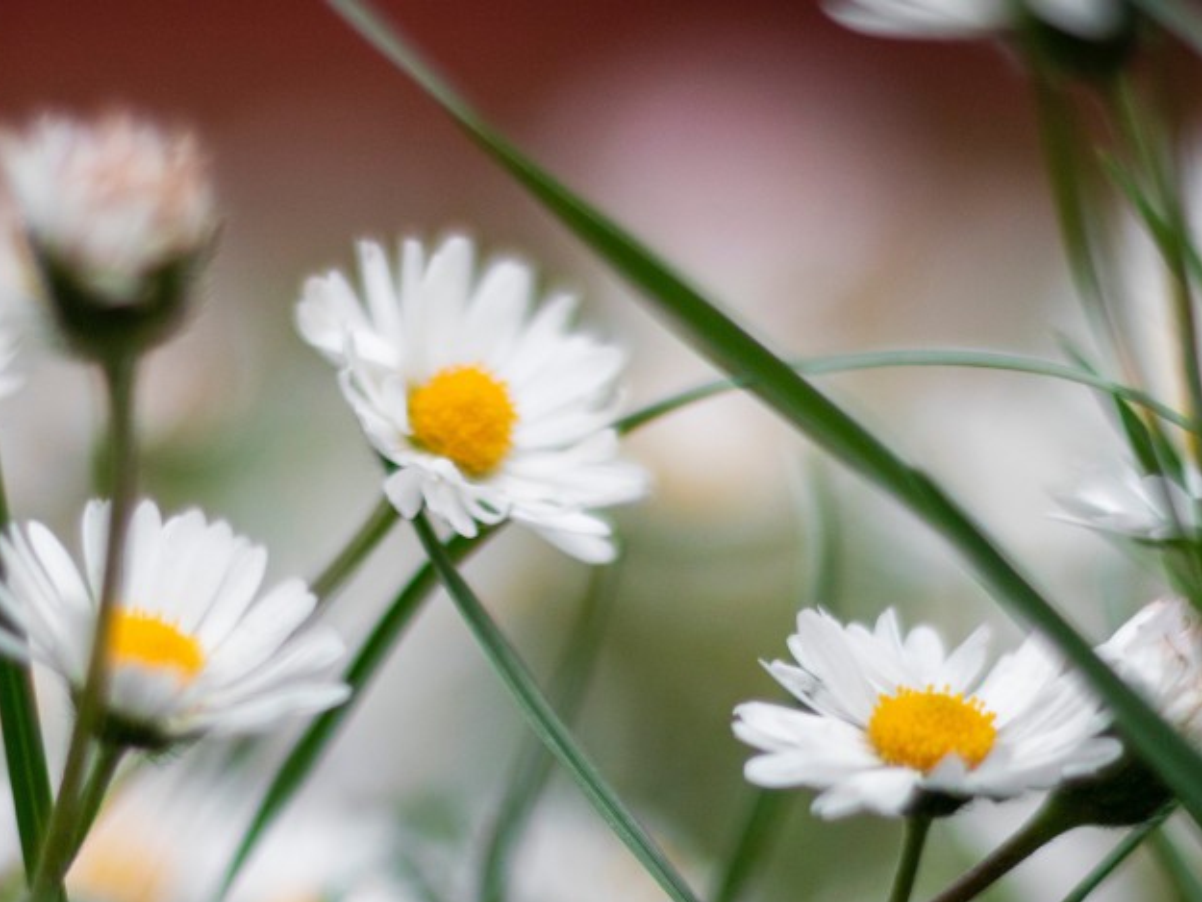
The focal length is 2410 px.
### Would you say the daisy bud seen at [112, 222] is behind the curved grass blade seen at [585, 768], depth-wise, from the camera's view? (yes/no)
No.

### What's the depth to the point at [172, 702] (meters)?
~0.143 meters.

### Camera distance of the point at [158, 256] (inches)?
~5.4 inches.

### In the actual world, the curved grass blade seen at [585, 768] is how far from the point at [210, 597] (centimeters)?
~2.7 centimeters.

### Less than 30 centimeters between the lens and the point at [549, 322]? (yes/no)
Yes.

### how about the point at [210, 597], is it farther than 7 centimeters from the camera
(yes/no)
Yes.

